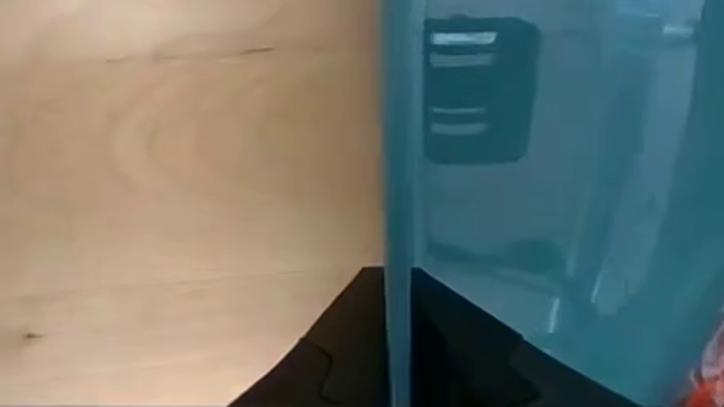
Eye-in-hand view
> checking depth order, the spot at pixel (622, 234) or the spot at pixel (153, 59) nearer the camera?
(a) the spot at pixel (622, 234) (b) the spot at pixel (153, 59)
b
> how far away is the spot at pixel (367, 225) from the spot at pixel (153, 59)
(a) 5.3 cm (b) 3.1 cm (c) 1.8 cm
a
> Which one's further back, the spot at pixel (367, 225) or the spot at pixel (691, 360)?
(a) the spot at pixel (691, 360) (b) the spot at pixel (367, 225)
a
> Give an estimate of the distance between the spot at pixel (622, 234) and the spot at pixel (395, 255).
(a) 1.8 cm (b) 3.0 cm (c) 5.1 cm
c
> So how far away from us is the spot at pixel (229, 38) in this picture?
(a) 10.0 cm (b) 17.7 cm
a
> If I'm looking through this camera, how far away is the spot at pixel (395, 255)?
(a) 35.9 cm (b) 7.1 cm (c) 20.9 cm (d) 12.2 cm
d
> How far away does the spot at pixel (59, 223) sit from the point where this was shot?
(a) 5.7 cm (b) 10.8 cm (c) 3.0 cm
b
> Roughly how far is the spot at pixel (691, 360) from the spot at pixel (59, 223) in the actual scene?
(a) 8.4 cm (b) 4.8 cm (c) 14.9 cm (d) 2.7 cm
c
